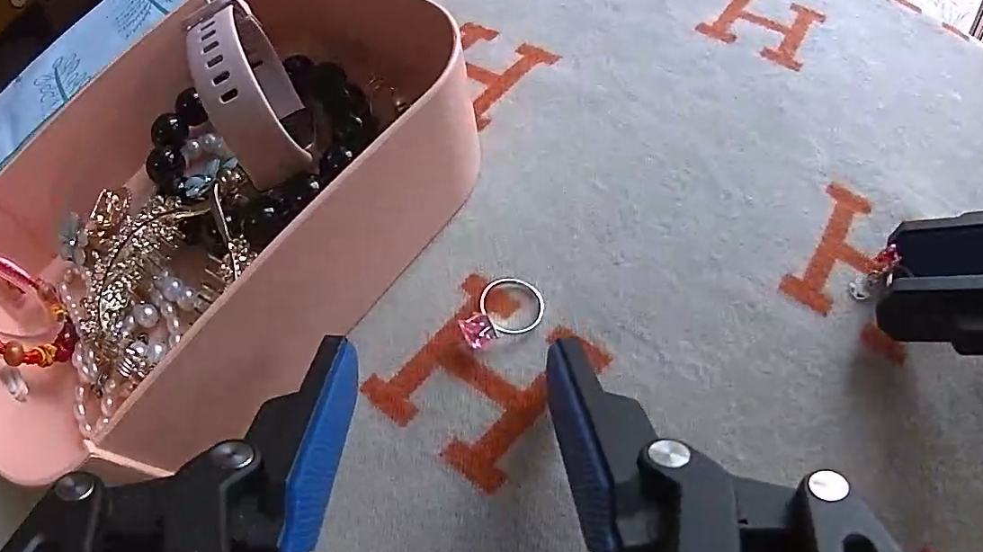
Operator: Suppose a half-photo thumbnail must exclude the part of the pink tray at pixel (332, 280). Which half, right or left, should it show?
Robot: Right.
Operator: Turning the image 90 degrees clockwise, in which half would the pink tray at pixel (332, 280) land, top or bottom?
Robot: Top.
